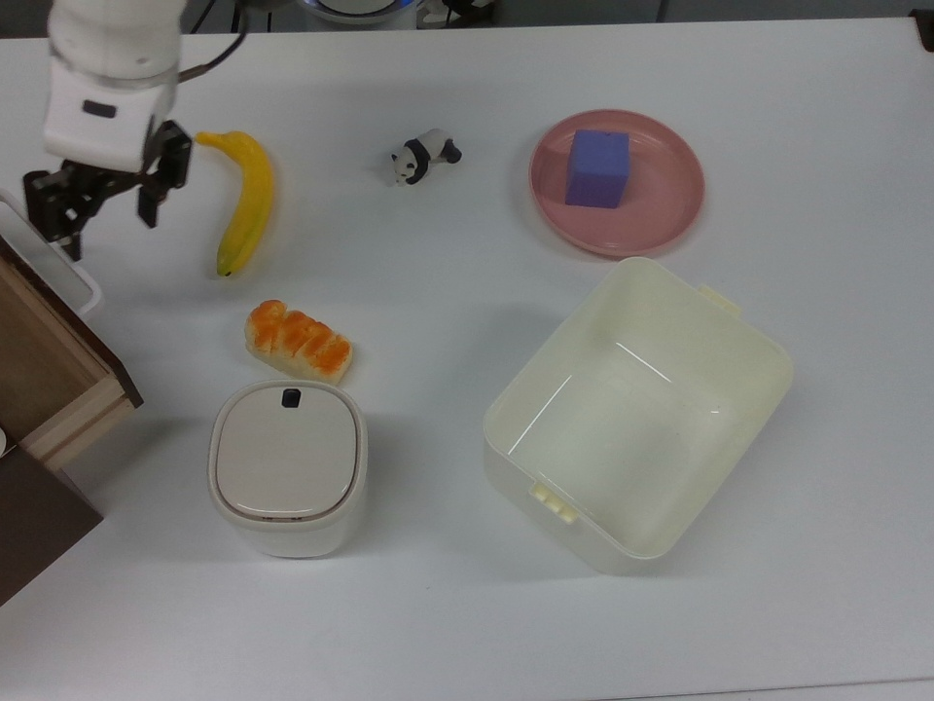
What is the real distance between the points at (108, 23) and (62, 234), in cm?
22.9
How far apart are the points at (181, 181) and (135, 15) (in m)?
0.239
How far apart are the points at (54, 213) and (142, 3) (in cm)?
21.5
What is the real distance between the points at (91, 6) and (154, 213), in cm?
26.8
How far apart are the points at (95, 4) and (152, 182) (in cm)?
21.5
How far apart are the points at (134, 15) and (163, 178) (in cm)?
23.6
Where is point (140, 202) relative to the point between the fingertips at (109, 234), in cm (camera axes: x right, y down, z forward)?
2.5, -2.9, 0.9
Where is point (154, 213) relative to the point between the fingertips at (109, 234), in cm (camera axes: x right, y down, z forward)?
3.8, -1.9, 0.6
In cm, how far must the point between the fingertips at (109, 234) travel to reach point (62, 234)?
6.3
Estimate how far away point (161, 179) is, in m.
0.766
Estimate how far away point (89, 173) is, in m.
0.680
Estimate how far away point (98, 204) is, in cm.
70.7
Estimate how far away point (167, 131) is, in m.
0.730
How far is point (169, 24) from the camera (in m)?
0.573
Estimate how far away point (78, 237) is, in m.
0.731
